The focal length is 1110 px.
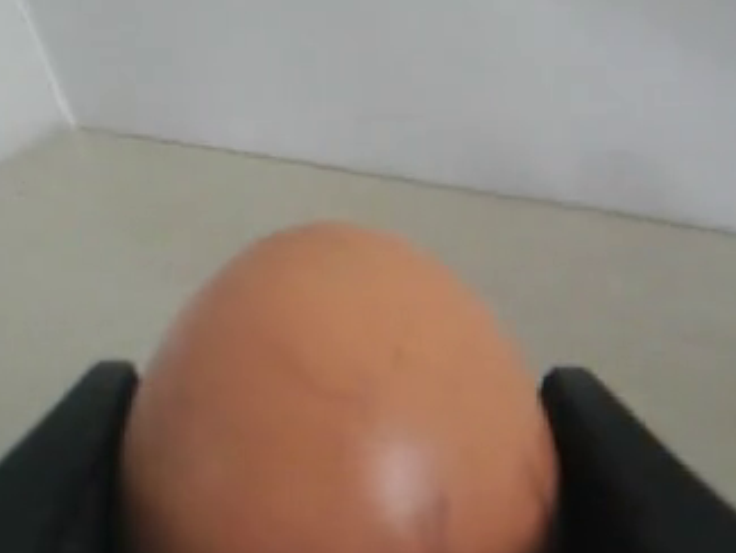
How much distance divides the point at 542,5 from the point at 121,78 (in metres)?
0.350

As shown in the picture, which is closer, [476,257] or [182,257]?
[476,257]

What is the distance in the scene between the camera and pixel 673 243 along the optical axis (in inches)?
16.14

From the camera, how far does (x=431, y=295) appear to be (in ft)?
0.339

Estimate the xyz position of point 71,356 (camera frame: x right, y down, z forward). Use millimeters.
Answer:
(-126, 34, 480)

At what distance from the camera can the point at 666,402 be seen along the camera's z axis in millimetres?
339

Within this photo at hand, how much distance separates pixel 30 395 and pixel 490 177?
217mm

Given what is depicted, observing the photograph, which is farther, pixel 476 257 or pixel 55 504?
pixel 476 257

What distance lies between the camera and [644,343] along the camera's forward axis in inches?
14.40

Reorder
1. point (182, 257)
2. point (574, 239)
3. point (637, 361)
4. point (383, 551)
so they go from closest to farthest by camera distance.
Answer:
1. point (383, 551)
2. point (637, 361)
3. point (574, 239)
4. point (182, 257)

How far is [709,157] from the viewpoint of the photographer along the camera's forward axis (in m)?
0.409

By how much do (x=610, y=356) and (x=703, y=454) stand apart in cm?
5.6

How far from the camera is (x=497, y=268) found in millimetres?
433

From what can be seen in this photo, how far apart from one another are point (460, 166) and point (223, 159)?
0.545ft

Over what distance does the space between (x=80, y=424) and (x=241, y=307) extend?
0.018 meters

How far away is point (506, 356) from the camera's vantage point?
4.15 inches

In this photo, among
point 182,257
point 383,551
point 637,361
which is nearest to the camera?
point 383,551

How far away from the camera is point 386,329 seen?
9.7cm

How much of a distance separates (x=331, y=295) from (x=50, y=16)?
2.193ft

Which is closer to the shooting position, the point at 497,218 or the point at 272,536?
the point at 272,536

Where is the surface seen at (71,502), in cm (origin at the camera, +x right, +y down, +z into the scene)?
(-2.4, 1.8, 9.3)

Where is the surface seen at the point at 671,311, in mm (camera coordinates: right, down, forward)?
(100, 11, 375)

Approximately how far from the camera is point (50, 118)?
2.500 feet
